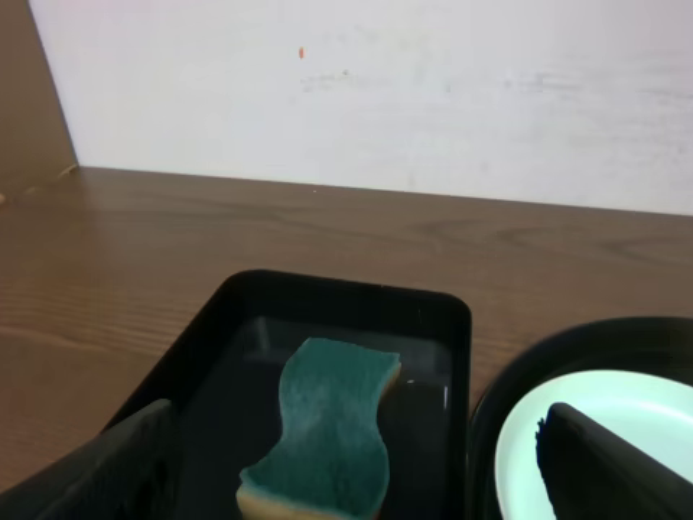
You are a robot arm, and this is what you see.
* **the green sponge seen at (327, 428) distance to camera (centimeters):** 25.8
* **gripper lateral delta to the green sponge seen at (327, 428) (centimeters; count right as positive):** -1.8
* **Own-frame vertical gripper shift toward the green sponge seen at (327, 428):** down
